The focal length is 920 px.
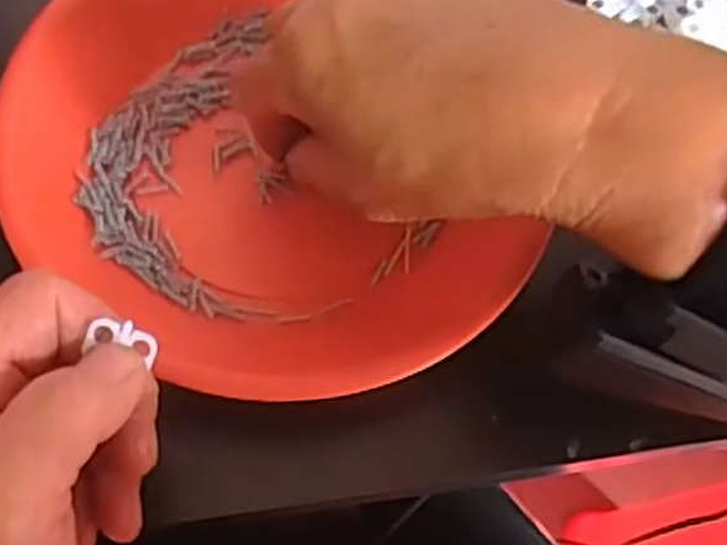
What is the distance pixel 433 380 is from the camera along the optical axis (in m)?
0.349

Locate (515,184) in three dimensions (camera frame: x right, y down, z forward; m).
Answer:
(0.040, -0.023, 0.255)

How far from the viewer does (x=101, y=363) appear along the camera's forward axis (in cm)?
22.3

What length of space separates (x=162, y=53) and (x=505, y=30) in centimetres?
15.7

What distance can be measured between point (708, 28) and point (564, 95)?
17.8cm

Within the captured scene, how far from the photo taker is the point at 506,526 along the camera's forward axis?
0.494 m

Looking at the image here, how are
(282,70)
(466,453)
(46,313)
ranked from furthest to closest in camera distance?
(466,453) → (282,70) → (46,313)

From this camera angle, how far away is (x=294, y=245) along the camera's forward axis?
33.8 cm

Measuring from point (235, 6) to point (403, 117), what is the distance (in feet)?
0.473

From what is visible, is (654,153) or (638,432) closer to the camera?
(654,153)

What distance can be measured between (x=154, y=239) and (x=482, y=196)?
128 millimetres

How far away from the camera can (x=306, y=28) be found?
26.7 cm

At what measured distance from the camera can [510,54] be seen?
254 mm

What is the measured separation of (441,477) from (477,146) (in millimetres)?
148

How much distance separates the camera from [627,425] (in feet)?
1.046

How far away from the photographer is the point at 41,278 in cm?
22.9

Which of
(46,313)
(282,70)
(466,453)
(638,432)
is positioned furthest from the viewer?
(466,453)

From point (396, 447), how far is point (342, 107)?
146 mm

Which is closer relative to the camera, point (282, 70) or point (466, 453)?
point (282, 70)

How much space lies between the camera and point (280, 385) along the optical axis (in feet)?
0.986

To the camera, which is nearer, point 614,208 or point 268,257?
point 614,208

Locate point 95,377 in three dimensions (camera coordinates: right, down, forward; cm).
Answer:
(-6.5, 2.5, 21.7)

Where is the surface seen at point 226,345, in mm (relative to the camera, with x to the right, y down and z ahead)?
(-47, 25, 310)
